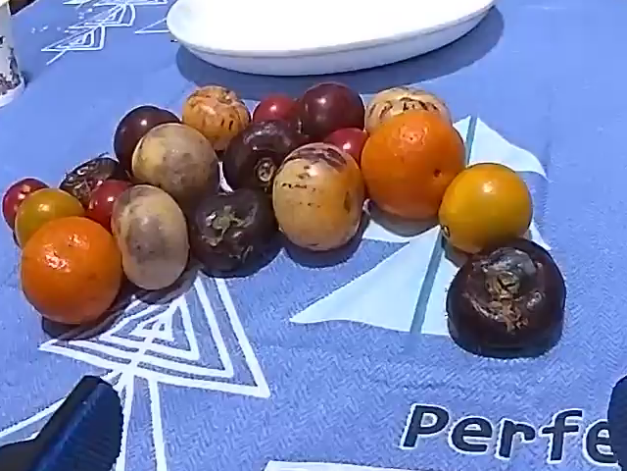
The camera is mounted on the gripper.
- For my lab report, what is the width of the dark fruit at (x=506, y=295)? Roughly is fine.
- approximately 4 centimetres
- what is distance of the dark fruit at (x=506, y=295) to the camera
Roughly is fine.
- approximately 21 centimetres
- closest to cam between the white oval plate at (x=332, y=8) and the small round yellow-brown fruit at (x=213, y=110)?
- the small round yellow-brown fruit
